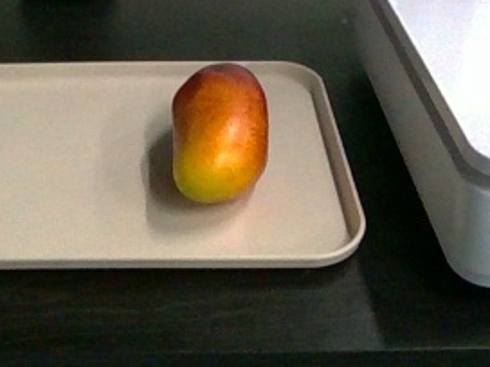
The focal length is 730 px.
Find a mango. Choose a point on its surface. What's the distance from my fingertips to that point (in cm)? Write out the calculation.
Where the fingertips would meet: at (267, 262), depth ≈ 10.0 cm
Mango: at (222, 132), depth ≈ 42.1 cm
Forward = object depth − fingertip depth = 42.1 − 10.0 = 32.1 cm
Right of the fingertips ≈ 0.2 cm
Down from the fingertips ≈ -0.3 cm
Distance = √(forward² + right² + down²) = √(32.1² + 0.2² + (-0.3)²) = 32.1 cm
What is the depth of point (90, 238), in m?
0.416
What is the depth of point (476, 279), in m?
0.359
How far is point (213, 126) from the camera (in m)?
0.424
